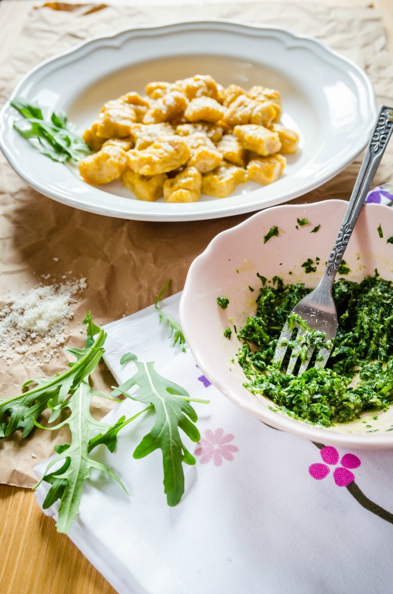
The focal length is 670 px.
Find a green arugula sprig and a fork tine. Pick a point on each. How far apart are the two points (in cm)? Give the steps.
Green arugula sprig: pixel (164, 423), depth ≈ 30.2 cm
Fork tine: pixel (282, 345), depth ≈ 31.8 cm
Offset across the image ≈ 6.5 cm
Depth offset = 31.8 - 30.2 = 1.6 cm
Distance = sqrt(offset across the image^2 + depth offset^2) = sqrt(6.5^2 + 1.6^2) = 6.7 cm
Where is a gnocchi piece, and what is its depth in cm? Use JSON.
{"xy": [159, 156], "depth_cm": 43.1}
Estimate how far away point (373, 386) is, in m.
0.301
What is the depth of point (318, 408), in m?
0.287
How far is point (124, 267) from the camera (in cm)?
41.7
